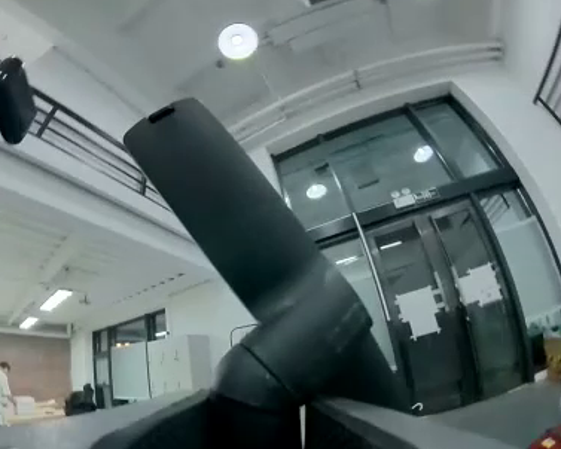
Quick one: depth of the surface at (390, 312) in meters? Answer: About 2.50 meters.
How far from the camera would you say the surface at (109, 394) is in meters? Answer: About 3.36 meters.
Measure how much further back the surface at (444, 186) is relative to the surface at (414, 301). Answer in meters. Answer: About 0.44 meters.
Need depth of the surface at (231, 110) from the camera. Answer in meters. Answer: About 4.16 meters.
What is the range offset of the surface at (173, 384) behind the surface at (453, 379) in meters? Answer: About 0.42 meters.
